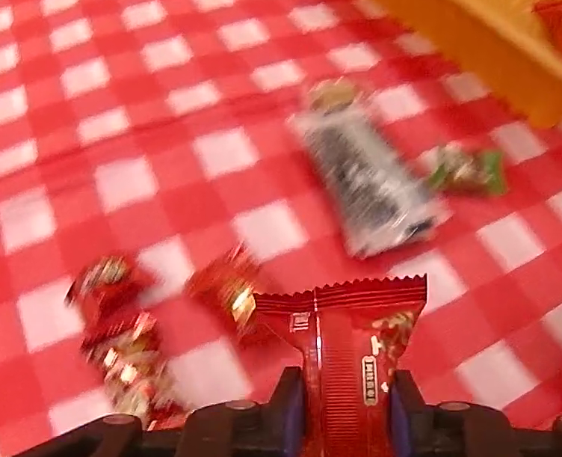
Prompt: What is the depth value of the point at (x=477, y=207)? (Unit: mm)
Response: Around 284 millimeters.

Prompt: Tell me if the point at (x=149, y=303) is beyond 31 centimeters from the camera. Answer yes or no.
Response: No.

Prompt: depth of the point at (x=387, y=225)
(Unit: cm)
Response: Around 25.5 centimeters.

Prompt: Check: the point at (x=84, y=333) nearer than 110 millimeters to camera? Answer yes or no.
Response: No.

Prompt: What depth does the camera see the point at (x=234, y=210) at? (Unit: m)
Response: Around 0.275 meters.

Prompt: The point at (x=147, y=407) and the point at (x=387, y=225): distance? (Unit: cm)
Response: Around 13.4 centimeters.

